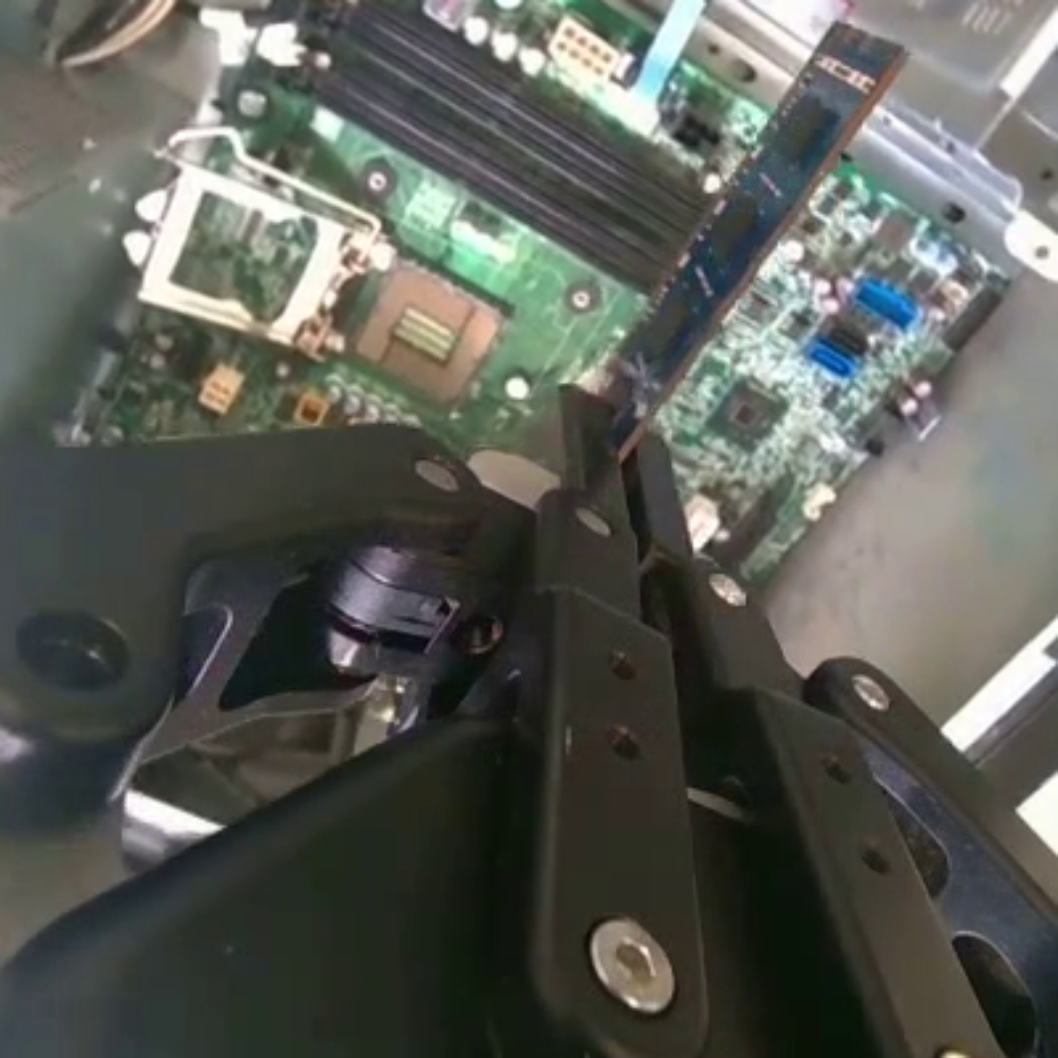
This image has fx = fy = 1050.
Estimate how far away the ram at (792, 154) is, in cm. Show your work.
Physical span ~ 5.4 cm
Endpoints: (646, 369), (873, 37)
Span in the image = sqrt((873 - 646)**2 + (369 - 37)**2) = 402 px
Distance = focal length * physical span / span in the image = 1050 * 5.4 / 402 = 14.1 cm
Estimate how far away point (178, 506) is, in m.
0.087
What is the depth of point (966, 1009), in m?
0.070
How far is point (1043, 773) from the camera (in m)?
0.240
